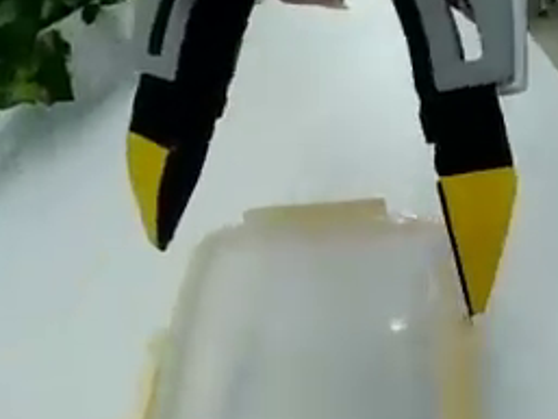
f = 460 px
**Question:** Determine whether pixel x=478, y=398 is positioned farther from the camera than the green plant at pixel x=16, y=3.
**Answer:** No

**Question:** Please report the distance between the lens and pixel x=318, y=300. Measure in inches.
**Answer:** 9.9 in.

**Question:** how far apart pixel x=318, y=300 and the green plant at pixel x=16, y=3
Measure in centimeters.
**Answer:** ~47.0 cm

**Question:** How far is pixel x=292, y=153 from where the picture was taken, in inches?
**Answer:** 14.3 in, roughly.

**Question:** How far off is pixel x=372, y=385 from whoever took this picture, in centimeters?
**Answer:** Close to 20.6 cm.

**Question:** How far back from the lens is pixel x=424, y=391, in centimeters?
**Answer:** That's 19.6 cm.

